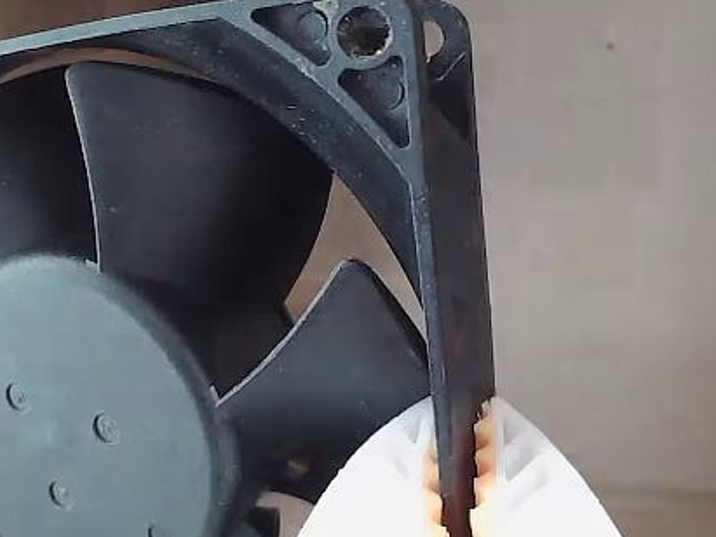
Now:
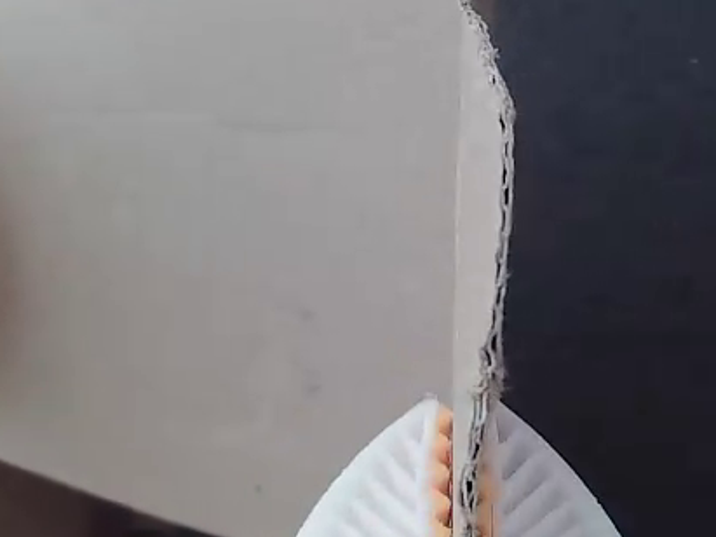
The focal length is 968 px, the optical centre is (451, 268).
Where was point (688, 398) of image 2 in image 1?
out of view
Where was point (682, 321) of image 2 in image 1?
out of view
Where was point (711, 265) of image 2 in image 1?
out of view
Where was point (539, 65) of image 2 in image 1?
out of view
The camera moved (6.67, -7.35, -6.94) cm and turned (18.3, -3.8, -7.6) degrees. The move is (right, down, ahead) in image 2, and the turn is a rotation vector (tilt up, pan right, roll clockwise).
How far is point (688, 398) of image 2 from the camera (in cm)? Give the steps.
Match in image 1: out of view, so can't triangulate
Depth: about 25.7 cm
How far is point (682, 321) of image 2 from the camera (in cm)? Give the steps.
Match in image 1: out of view, so can't triangulate
Depth: about 26.3 cm
